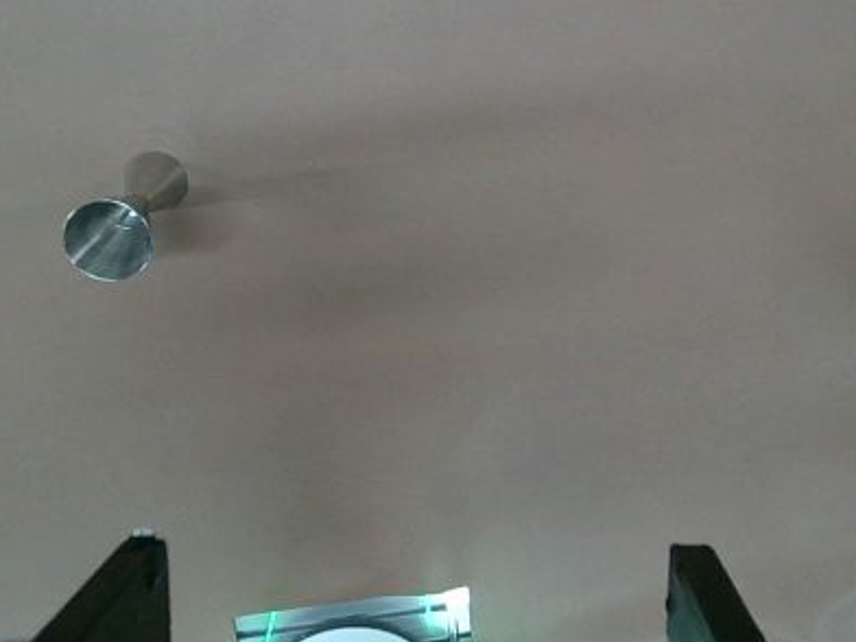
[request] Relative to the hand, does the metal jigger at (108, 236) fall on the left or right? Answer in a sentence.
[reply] To bring the tool in line with the metal jigger at (108, 236), nudge it left.
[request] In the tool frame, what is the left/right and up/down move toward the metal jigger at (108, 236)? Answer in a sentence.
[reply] The sideways and vertical offset from the gripper's axis to the metal jigger at (108, 236) is 19.3 centimeters to the left and 3.5 centimeters up.
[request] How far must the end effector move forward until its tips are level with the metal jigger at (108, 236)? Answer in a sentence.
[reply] Projected onto the approach axis, the distance from the fingertips to the metal jigger at (108, 236) comes to 30.4 centimeters.
